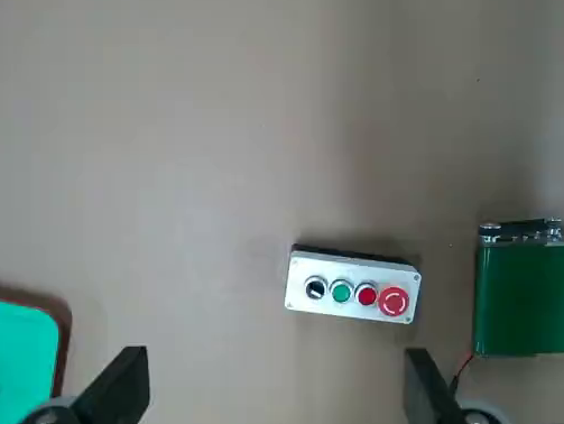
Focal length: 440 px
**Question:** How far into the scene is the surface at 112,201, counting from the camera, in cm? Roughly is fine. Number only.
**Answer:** 61

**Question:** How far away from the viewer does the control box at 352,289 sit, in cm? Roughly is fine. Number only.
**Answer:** 55

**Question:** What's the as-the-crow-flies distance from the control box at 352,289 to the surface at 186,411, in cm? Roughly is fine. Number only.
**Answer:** 33

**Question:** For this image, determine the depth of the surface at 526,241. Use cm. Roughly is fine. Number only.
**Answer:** 55

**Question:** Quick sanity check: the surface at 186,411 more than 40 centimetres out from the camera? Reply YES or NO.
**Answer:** YES

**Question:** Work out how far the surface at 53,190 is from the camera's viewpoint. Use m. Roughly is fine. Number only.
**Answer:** 0.61

